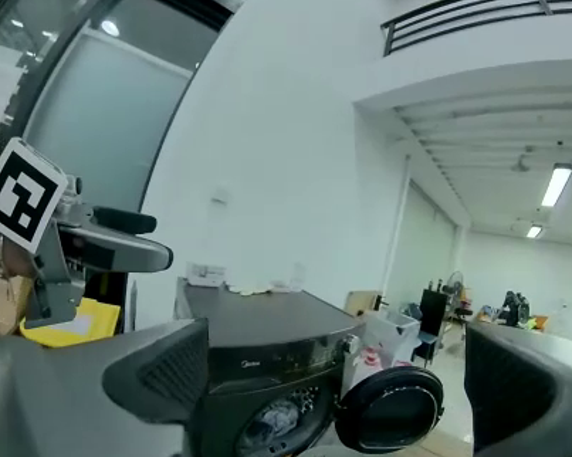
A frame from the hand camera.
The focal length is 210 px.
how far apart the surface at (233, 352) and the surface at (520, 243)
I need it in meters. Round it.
~6.3 metres
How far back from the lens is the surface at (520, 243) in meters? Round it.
~3.2 metres
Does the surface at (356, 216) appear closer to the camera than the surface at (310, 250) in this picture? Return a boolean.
false
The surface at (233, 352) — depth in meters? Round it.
~0.4 metres
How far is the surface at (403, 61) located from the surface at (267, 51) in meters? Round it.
~1.1 metres
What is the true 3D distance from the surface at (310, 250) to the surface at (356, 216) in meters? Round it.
~0.6 metres
